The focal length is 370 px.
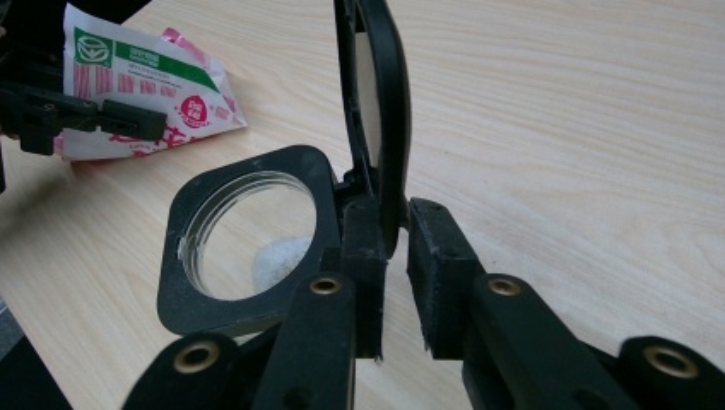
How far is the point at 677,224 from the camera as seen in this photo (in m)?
0.191

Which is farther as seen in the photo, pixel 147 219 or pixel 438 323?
pixel 147 219

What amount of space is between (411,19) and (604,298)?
26.6cm

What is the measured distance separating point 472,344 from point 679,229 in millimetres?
183

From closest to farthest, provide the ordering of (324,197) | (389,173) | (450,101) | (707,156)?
(389,173)
(324,197)
(707,156)
(450,101)

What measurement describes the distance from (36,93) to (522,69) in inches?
12.83

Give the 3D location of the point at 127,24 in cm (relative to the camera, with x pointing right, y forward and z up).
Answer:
(-28.4, 44.7, 21.8)

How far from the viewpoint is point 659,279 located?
18.0 cm

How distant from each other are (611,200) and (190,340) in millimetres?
222

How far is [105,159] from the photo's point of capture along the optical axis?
1.061 ft

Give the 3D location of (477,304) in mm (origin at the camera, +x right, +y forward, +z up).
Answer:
(22, 69, -19)

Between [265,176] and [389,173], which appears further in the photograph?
[265,176]

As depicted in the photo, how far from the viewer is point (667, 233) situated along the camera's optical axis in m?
0.190

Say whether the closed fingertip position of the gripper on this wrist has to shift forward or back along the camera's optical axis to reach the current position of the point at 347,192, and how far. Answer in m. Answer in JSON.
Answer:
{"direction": "forward", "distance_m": 0.028}

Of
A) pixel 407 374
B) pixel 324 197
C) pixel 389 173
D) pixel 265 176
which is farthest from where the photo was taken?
pixel 407 374

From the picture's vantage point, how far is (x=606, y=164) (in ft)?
0.710

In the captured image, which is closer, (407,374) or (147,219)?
(407,374)

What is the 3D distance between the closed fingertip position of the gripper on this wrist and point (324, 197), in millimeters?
35

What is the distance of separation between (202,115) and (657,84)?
31.8 centimetres

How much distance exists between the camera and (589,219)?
0.664 ft

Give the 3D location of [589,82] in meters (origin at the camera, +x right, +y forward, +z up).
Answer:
(0.154, 0.250, 0.083)

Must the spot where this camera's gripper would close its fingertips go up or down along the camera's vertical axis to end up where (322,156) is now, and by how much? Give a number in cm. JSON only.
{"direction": "up", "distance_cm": 2.7}

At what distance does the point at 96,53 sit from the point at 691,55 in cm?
39.3

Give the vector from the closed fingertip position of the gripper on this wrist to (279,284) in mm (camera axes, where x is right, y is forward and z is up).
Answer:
(-35, 4, -18)

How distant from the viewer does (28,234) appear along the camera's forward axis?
0.976 ft

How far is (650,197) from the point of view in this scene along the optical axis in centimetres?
20.1

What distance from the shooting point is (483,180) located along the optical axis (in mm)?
229
